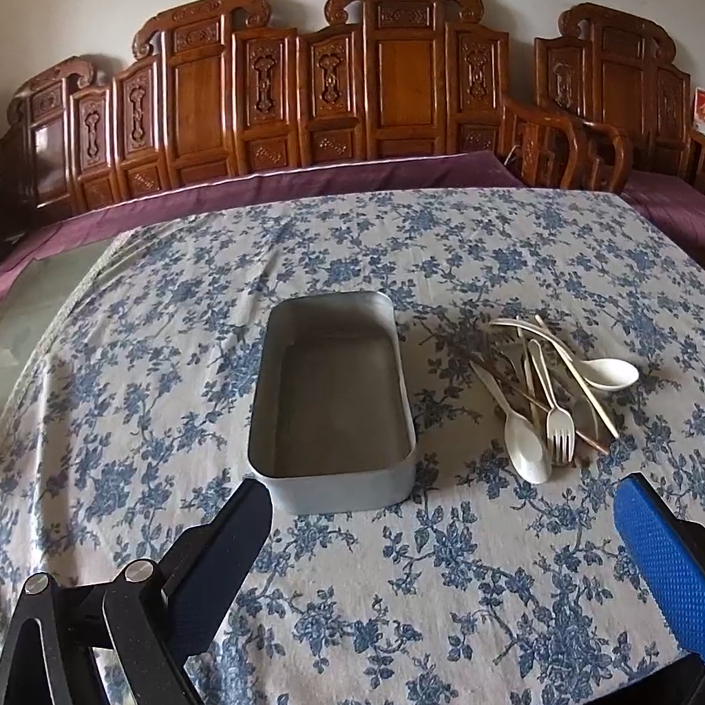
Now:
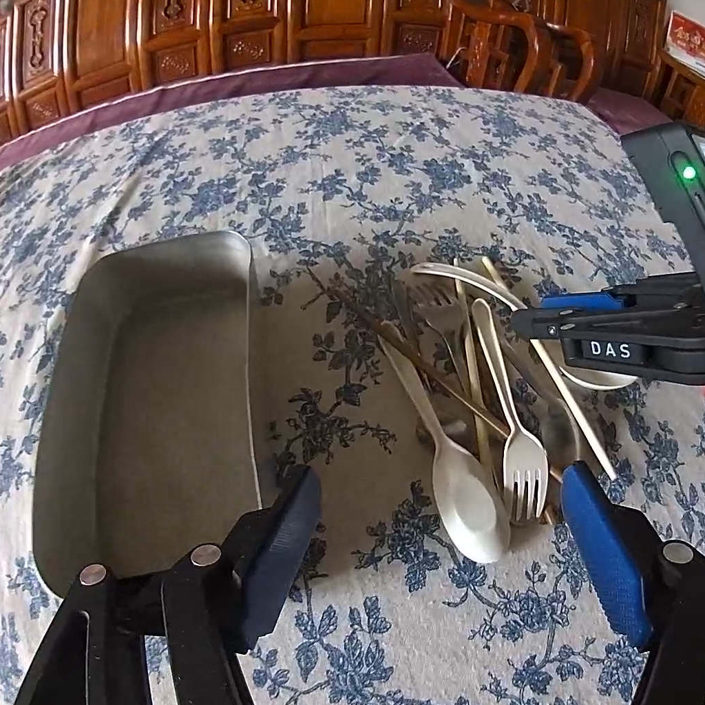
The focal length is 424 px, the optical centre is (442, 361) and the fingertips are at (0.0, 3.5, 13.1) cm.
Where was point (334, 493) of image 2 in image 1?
[444, 444]
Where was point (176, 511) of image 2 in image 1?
[341, 452]
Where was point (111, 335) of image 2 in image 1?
[281, 356]
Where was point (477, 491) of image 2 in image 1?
[531, 439]
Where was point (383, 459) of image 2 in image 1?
[474, 427]
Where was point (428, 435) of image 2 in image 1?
[502, 412]
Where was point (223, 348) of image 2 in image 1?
[372, 365]
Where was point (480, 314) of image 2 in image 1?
[533, 348]
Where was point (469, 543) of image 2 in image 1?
[527, 470]
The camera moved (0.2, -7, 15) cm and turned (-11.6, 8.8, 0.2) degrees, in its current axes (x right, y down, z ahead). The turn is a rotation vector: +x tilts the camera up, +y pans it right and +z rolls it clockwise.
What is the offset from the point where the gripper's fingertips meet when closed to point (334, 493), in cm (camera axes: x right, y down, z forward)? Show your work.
Match in image 1: (444, 444)
Lens distortion: small
Without the rotation = (444, 444) rotated by (11.6, -8.8, -0.2) degrees = (379, 357)
Shift in y = 357 - 493 = -136 px
Pixels from centre = 357 - 361 = -4 px
Depth = (focal length × move down - pixels from centre × move ahead) / shift = (424 × (-7) - (-4) × 15) / (-136) = (-2968 - (-60)) / (-136) = -2908 / (-136) = 21.4 cm
Right of the camera ≈ -5.8 cm
Down from the camera ≈ 7.0 cm
Offset = (right, down, depth) - fingertips = (-5.8, 7.0, 21.4) - (0.0, 3.5, 13.1) = (-5.8, 3.5, 8.3) cm
Between the fingers? no
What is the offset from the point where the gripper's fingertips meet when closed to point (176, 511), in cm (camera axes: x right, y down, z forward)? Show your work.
Match in image 1: (341, 452)
Lens distortion: too large to triangulate
Depth by eye ≈ 18.1 cm
Right of the camera ≈ -14.0 cm
Down from the camera ≈ 7.9 cm
Offset = (right, down, depth) - fingertips = (-14.0, 7.9, 18.1) - (0.0, 3.5, 13.1) = (-14.0, 4.4, 5.0) cm
Between the fingers? no
